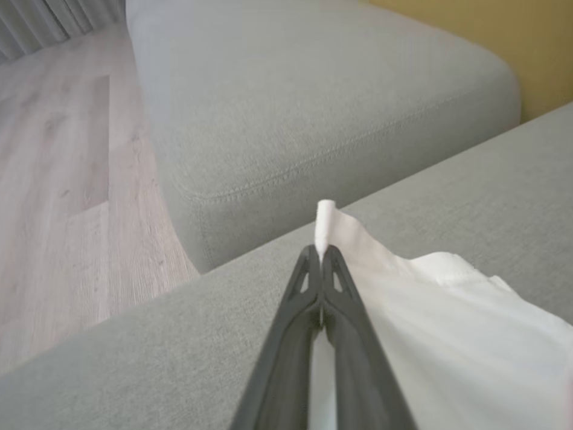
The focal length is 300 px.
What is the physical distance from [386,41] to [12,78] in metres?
2.810

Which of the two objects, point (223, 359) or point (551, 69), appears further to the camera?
point (551, 69)

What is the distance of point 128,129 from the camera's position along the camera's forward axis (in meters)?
1.275

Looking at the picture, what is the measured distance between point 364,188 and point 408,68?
194mm

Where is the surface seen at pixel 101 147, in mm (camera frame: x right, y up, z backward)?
(-710, 259, -1219)

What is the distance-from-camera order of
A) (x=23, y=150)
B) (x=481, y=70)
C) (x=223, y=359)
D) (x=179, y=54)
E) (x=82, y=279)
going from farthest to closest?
(x=23, y=150)
(x=82, y=279)
(x=179, y=54)
(x=481, y=70)
(x=223, y=359)

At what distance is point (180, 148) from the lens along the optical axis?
412 mm

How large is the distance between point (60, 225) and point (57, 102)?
1.090 m

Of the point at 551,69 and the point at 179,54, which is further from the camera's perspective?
the point at 179,54

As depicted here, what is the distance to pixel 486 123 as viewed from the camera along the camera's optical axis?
40.4 cm

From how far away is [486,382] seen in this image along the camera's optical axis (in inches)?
4.88

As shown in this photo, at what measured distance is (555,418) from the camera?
110 millimetres

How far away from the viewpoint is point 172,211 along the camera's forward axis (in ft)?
1.321

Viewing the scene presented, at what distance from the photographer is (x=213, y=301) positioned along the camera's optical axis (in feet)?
0.716

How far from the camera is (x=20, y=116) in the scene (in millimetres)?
1645

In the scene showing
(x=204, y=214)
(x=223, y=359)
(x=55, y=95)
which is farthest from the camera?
(x=55, y=95)

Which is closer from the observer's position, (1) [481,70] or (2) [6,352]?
(1) [481,70]

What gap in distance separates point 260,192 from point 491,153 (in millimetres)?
241

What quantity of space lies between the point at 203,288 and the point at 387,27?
556mm

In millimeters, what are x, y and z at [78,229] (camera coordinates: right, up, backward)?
(-601, -44, -910)

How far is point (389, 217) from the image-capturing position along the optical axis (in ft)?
0.744

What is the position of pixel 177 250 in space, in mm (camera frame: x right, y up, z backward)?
(-271, -90, -771)

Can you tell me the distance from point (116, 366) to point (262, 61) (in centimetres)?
46.2
